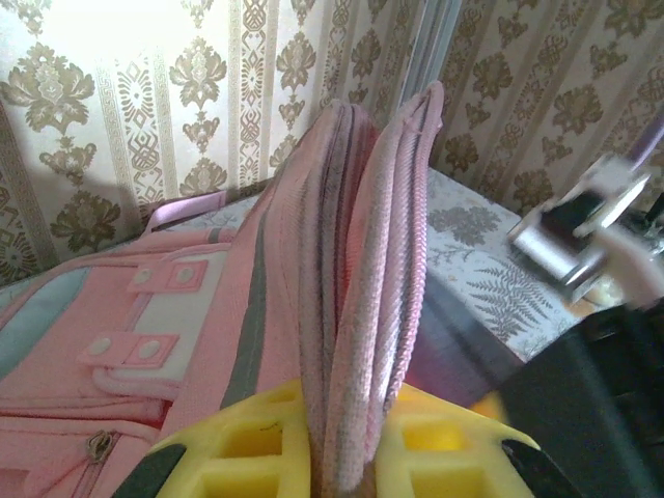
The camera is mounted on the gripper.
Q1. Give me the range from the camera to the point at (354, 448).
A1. 61 millimeters

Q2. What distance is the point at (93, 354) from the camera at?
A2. 304 millimeters

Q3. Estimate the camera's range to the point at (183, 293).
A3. 367 millimeters

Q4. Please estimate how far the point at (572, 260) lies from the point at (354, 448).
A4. 157 millimeters

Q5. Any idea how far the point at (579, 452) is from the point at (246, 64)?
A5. 473 millimeters

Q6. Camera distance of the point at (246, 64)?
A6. 465 millimeters

